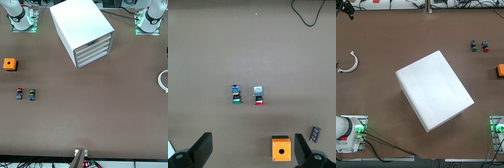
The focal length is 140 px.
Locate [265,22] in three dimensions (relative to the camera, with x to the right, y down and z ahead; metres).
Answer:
(0.055, -0.256, 0.580)

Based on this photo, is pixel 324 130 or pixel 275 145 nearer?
pixel 275 145

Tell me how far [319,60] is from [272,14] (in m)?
0.27

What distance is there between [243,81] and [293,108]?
0.24 metres

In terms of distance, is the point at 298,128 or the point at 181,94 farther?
the point at 181,94

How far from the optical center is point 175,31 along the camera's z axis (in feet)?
2.03

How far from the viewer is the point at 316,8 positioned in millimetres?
557

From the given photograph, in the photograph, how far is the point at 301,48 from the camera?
570mm

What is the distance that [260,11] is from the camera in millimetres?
581

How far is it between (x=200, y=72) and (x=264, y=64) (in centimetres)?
27.7

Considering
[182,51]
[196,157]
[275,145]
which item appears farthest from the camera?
[182,51]

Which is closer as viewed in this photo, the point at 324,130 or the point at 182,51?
the point at 324,130

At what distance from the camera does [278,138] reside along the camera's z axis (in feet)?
1.91

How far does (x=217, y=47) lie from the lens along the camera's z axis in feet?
1.99

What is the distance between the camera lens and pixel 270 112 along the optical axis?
595mm

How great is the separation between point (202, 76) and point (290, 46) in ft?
1.28

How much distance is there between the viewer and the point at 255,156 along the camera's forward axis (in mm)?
610

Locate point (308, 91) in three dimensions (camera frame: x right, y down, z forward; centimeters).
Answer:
(24.1, 3.1, 57.4)

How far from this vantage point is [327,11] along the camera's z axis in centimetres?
55.2

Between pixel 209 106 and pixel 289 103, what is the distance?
34.6 cm

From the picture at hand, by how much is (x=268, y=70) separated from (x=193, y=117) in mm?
383

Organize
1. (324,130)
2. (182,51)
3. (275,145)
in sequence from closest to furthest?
(275,145) → (324,130) → (182,51)

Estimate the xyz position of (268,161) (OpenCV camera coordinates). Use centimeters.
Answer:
(7.0, 34.2, 60.6)
